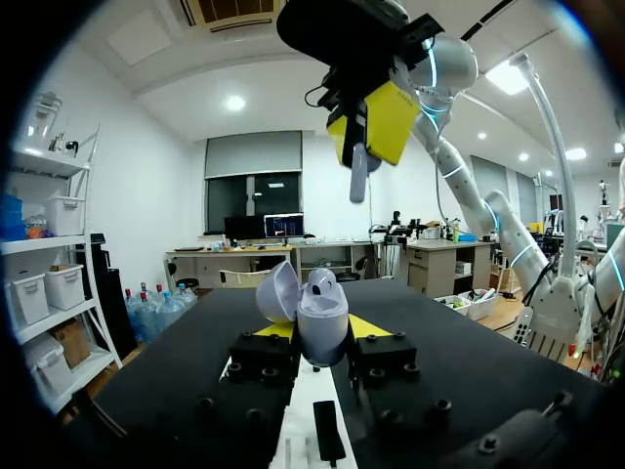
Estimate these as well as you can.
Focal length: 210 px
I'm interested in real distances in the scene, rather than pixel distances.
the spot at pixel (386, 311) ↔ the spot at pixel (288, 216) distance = 2.28 m
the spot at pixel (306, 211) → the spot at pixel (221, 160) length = 1.58 m
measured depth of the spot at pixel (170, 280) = 1.97 m
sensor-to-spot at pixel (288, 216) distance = 2.61 m
